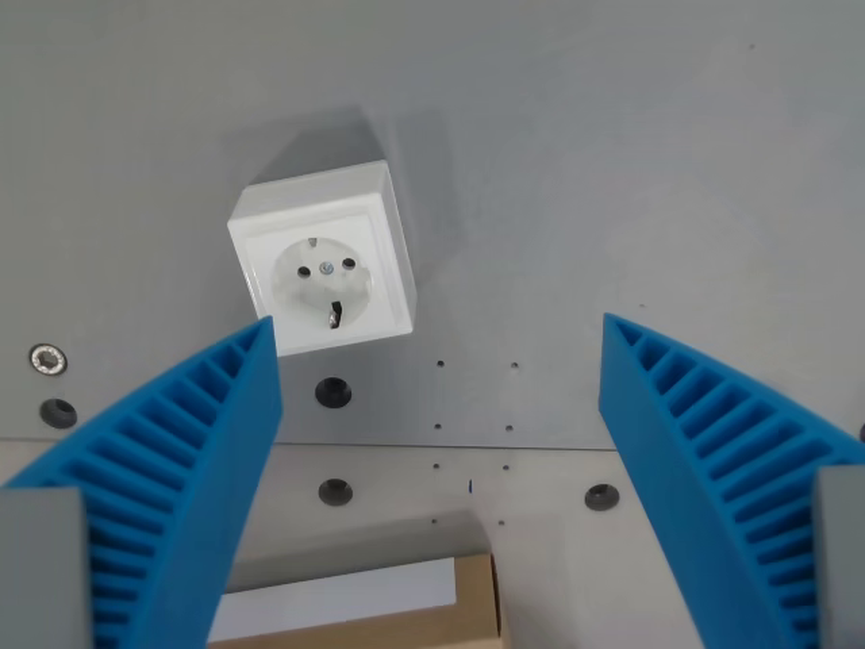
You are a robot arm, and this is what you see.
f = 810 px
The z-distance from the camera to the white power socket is 13 inches.
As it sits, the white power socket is 2 inches tall.
